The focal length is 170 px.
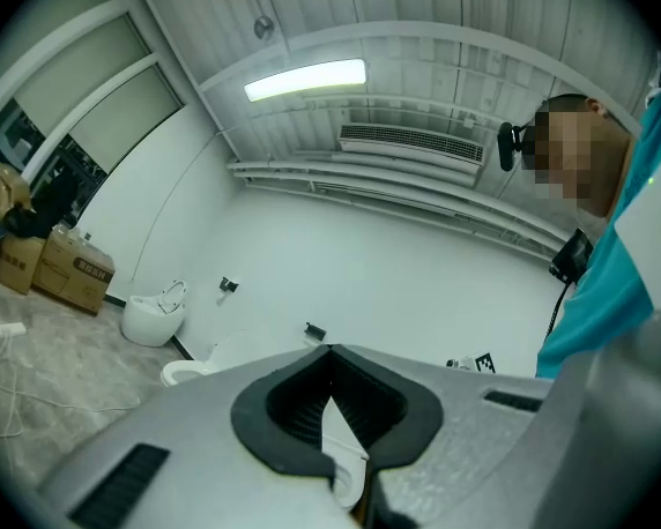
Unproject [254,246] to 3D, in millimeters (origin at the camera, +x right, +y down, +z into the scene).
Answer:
(-943, -222, 2070)

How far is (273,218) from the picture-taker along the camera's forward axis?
2.221 m

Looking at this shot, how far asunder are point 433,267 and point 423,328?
592 mm

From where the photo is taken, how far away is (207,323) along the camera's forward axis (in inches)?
67.76

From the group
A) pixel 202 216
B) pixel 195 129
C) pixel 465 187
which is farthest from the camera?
pixel 202 216

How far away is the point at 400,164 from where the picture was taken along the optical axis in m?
1.421

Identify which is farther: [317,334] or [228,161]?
[228,161]

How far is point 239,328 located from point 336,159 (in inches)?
79.69

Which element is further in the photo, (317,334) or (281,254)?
(281,254)

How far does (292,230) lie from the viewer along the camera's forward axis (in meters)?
2.056

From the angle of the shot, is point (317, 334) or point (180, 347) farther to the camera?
point (180, 347)

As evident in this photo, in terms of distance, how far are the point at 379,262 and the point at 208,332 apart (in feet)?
6.606

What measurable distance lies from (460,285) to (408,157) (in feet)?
4.208

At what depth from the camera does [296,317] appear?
5.220ft

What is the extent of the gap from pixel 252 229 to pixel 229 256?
1.575 ft

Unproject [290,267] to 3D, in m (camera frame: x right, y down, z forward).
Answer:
(-0.425, 0.031, 1.838)

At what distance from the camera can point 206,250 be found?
2.246 m

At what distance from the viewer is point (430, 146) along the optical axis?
1171 mm

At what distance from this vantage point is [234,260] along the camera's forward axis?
80.26 inches

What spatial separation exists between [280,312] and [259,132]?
239.3 centimetres

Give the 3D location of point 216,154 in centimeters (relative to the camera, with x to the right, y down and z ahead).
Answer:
(-172.5, -167.4, 210.3)

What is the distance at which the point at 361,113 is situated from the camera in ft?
4.450

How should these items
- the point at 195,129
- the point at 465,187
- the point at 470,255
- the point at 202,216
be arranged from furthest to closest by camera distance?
the point at 202,216, the point at 195,129, the point at 470,255, the point at 465,187
